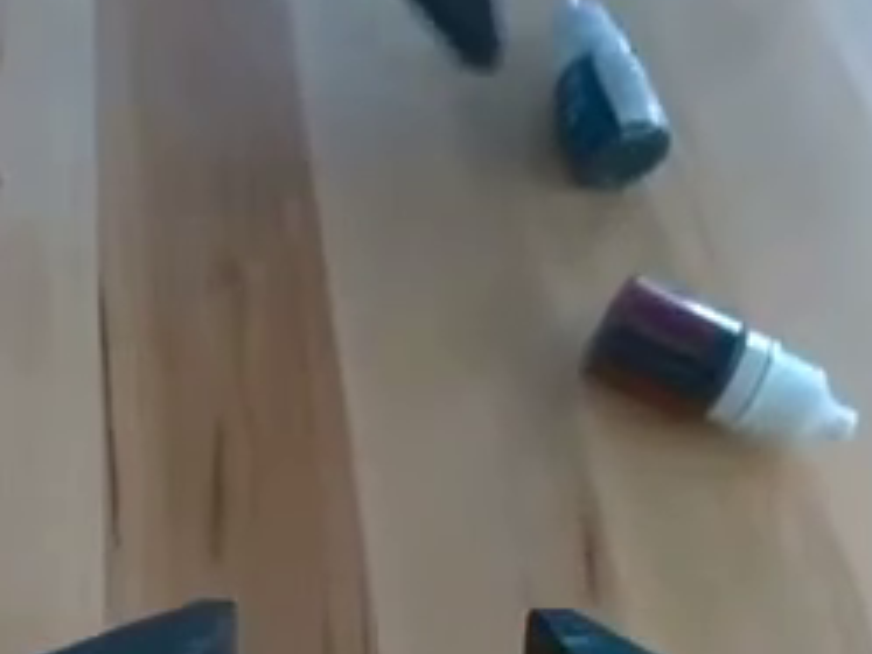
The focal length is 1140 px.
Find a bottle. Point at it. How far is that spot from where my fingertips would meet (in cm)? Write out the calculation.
Where the fingertips would meet: pixel (399, 650), depth ≈ 10.9 cm
Bottle: pixel (674, 351), depth ≈ 20.5 cm
Ahead = object depth − fingertip depth = 20.5 − 10.9 = 9.6 cm
Right of the fingertips ≈ 5.9 cm
Down from the fingertips ≈ -3.8 cm
Total distance = √(ahead² + right² + down²) = √(9.6² + 5.9² + (-3.8)²) = 11.9 cm
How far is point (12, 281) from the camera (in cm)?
21.4
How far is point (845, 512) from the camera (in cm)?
21.0
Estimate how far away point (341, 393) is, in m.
0.210
